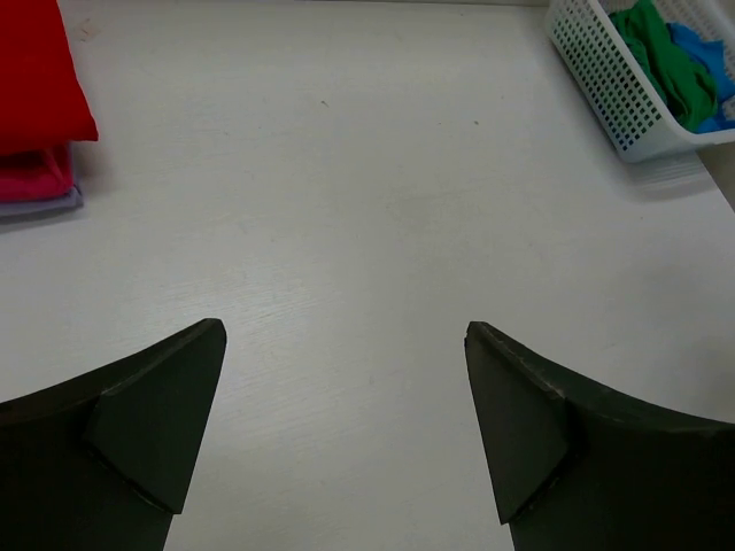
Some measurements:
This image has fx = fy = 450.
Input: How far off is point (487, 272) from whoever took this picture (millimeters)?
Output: 510 mm.
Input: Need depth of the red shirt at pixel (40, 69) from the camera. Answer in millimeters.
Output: 354 mm.
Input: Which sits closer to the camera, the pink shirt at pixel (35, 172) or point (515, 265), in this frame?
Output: The pink shirt at pixel (35, 172).
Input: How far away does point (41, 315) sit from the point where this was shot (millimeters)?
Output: 368 mm.
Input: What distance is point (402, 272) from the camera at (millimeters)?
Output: 480 mm.
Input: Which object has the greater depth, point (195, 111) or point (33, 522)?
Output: Point (195, 111).
